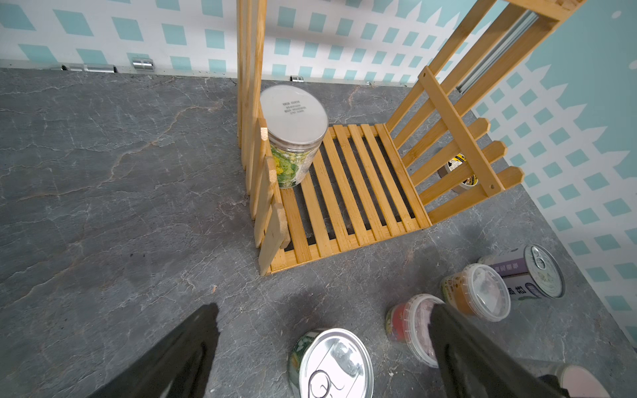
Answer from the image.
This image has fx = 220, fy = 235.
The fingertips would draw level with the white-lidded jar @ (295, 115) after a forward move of 20.4 centimetres.
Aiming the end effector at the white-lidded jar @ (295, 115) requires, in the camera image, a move up.
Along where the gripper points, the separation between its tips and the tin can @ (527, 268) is 18.1 centimetres.
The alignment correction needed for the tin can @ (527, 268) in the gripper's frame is 30.2 centimetres to the right and 15.3 centimetres down.
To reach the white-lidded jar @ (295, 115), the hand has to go left.
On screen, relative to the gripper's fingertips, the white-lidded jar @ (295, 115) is higher.
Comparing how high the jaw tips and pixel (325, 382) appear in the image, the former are higher.
